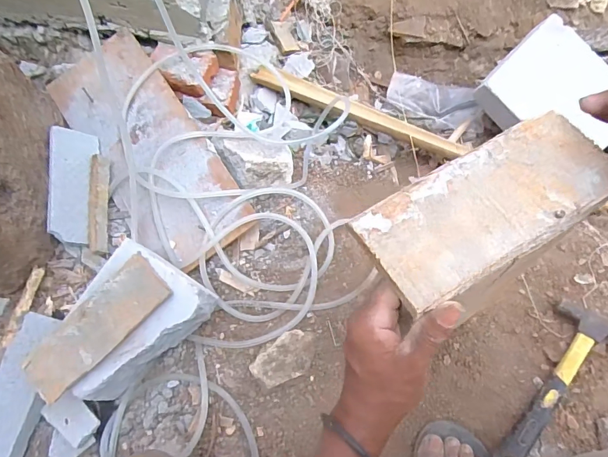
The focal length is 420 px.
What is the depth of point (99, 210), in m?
0.693
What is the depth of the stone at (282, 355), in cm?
60.9
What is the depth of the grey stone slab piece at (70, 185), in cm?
68.4
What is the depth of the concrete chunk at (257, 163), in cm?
74.3
